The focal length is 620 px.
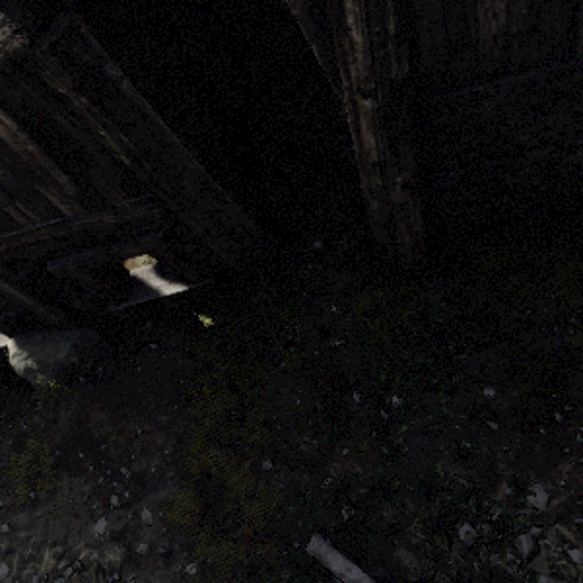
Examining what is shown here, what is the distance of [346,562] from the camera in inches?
239

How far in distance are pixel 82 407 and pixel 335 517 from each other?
124 inches

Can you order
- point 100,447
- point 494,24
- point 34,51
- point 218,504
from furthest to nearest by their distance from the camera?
1. point 100,447
2. point 218,504
3. point 494,24
4. point 34,51

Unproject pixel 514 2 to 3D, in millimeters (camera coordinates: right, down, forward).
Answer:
(1724, -2254, 4732)

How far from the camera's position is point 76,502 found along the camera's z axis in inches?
277

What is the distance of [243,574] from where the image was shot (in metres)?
6.39

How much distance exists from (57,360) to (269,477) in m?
3.00

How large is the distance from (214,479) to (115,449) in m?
1.39

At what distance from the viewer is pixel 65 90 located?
15.0 ft

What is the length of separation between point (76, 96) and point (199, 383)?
12.4 ft

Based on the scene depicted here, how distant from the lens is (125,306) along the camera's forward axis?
7577 mm

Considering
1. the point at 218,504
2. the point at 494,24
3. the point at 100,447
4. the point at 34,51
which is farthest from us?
the point at 100,447

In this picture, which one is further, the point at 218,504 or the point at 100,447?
the point at 100,447

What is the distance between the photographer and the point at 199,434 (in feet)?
23.3

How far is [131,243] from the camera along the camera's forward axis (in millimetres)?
6545

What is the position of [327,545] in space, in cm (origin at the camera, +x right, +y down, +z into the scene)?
(26, 218, 621)

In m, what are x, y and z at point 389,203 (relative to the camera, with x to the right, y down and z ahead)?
(0.93, -0.89, 6.14)

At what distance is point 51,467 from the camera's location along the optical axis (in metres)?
7.29

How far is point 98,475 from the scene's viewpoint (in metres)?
7.16

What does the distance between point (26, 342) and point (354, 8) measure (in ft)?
19.0

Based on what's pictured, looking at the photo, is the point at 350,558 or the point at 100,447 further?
the point at 100,447

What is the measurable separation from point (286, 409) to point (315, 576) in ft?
4.95
